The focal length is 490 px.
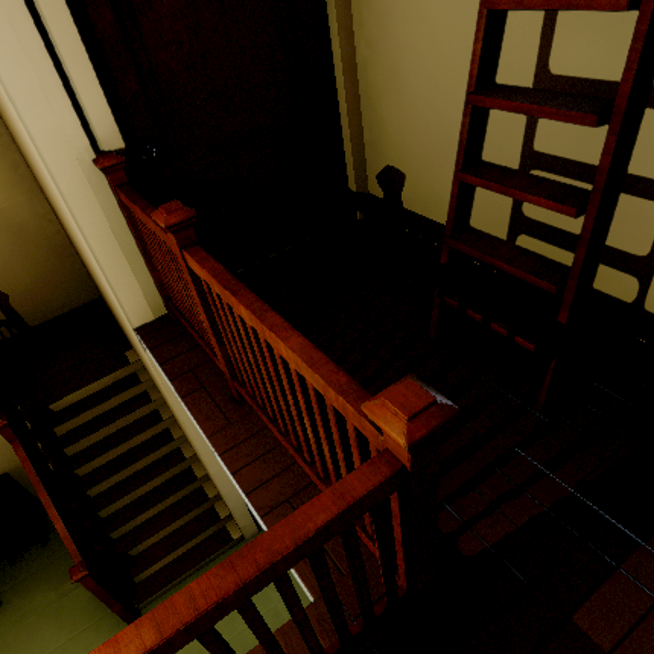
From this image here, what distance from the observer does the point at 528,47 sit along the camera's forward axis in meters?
2.36

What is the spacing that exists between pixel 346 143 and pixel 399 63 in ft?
2.39

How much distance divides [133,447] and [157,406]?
0.51 m

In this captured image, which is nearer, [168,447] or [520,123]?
[520,123]

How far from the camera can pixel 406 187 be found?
3.53 meters

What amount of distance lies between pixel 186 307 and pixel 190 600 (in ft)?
6.86

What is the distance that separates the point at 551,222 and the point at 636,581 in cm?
176

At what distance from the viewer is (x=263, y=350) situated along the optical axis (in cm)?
175

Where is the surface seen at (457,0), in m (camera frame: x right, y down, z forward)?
(0.64, -1.61, 2.57)

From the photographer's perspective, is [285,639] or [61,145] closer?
[285,639]

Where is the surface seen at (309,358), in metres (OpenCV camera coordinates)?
(-0.05, 0.09, 1.38)

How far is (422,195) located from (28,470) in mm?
4039

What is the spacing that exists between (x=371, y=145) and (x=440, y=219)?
78 centimetres

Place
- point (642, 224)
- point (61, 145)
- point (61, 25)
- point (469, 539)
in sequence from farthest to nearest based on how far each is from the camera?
point (61, 145), point (61, 25), point (642, 224), point (469, 539)

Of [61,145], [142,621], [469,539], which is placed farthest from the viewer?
[61,145]

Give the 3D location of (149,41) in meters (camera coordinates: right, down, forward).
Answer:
(-0.97, -1.54, 2.76)

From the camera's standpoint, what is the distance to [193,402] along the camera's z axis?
2645 millimetres

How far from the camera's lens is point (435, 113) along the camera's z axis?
3.01m

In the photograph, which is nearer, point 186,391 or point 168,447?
point 186,391

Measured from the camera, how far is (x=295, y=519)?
989 mm

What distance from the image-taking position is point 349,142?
3.65 meters

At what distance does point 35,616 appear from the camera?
4803mm

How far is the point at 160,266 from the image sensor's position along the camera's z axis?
9.36 ft
